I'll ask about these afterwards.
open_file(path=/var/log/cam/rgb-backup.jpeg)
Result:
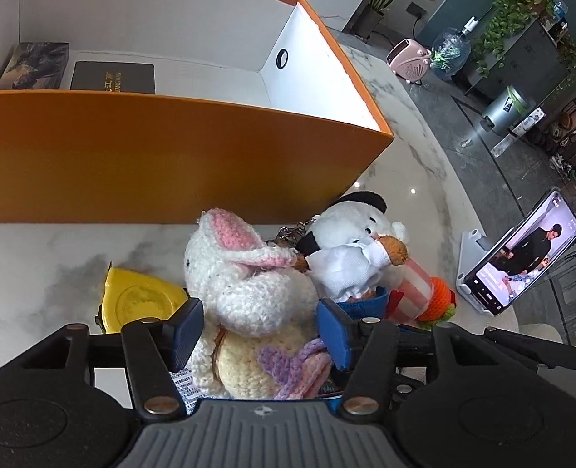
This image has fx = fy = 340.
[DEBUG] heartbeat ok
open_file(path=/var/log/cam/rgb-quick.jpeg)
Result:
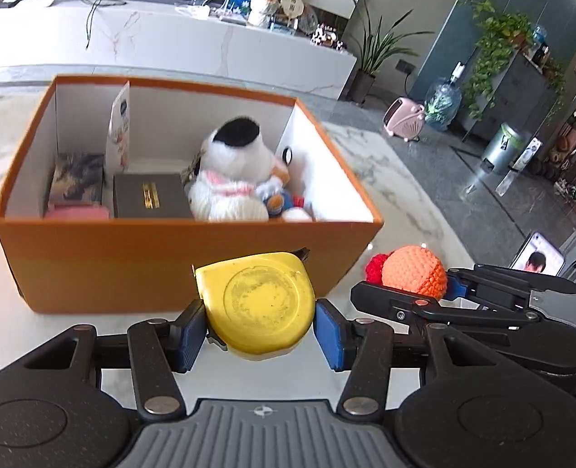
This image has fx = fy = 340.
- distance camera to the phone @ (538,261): 33.9 centimeters
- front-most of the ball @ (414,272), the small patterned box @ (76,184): the ball
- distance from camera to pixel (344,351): 10.4 centimeters
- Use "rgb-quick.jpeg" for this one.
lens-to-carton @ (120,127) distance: 30.1 centimeters
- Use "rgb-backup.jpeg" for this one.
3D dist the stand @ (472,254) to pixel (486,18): 265.9 centimeters
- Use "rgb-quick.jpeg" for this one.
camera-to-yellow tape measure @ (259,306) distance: 13.9 centimeters
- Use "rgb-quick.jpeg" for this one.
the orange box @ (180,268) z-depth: 23.7 centimeters
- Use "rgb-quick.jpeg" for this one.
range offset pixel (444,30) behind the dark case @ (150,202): 168.3 centimeters
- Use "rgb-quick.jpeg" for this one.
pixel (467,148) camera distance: 252.6 centimeters
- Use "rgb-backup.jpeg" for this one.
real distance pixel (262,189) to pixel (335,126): 6.8 centimeters
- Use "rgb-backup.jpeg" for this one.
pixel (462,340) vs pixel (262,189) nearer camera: pixel (462,340)
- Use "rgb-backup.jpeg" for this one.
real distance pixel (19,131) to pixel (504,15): 294.3 centimeters
